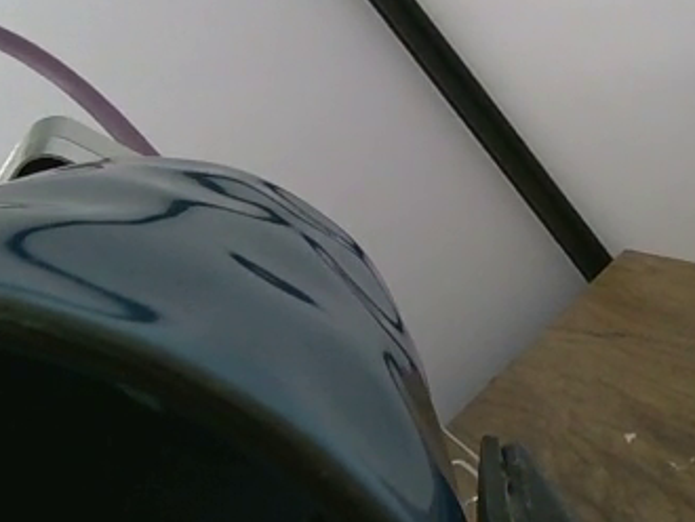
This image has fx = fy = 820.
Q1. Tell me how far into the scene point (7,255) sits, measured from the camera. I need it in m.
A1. About 0.070 metres.

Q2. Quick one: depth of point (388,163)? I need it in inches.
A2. About 31.5 inches.

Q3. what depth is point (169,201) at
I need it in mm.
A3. About 99 millimetres.

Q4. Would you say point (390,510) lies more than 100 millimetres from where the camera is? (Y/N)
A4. N.

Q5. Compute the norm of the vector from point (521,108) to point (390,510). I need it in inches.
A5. About 28.3 inches.

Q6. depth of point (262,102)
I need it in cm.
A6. About 76.8 centimetres.

